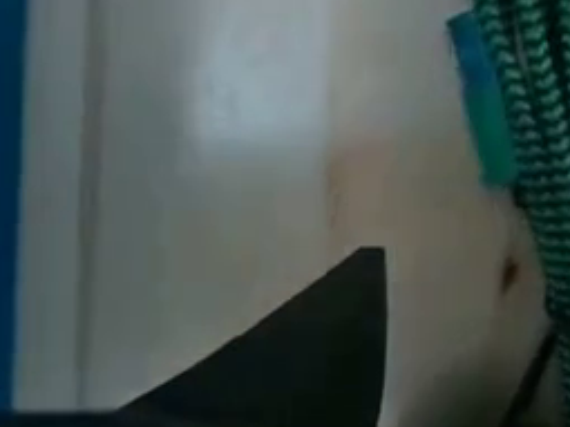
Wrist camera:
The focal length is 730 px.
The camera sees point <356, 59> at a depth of 12.5 cm.
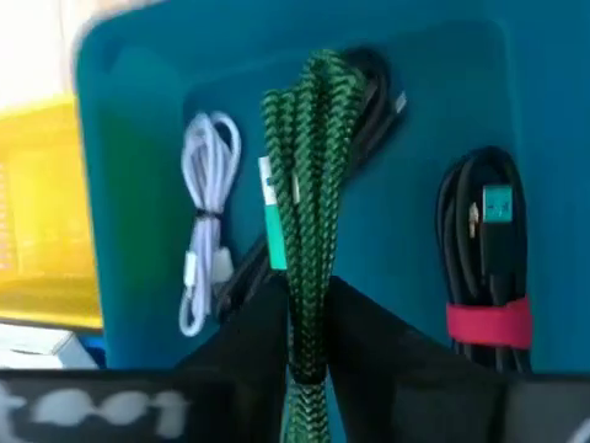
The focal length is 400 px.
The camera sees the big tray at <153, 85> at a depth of 20.0 cm.
